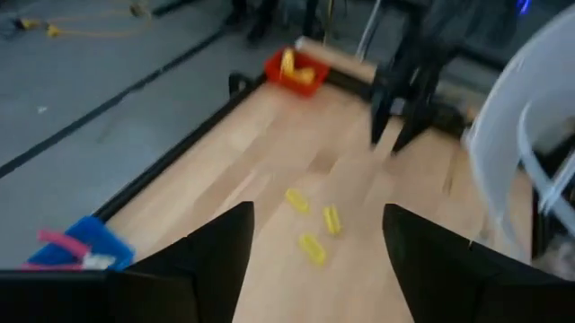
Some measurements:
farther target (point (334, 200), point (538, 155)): Point (538, 155)
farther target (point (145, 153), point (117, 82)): Point (117, 82)
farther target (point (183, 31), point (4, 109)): Point (183, 31)
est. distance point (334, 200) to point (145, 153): 1.4 metres
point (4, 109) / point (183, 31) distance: 1.4 metres
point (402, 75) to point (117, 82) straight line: 2.1 metres
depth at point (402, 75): 0.4 metres
